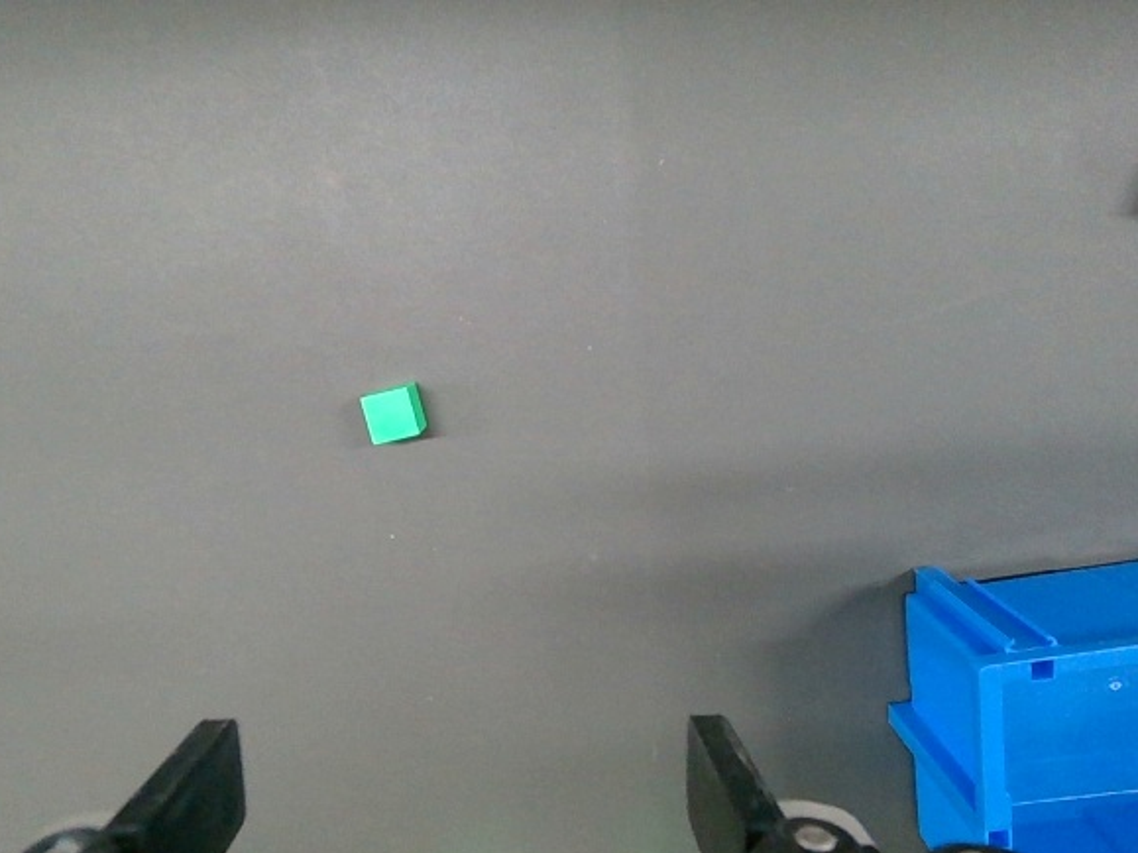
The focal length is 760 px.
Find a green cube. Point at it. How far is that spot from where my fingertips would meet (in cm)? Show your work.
Where the fingertips would meet: pixel (467, 768), depth ≈ 16.4 cm
Green cube: pixel (394, 411), depth ≈ 54.9 cm
Ahead = object depth - fingertip depth = 54.9 - 16.4 = 38.5 cm
Right of the fingertips ≈ -7.7 cm
Down from the fingertips ≈ -11.2 cm
Straight-line distance = √(ahead² + right² + down²) = √(38.5² + (-7.7)² + (-11.2)²) = 40.8 cm
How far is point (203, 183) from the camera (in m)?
0.550
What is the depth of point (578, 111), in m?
0.523
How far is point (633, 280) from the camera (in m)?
0.549
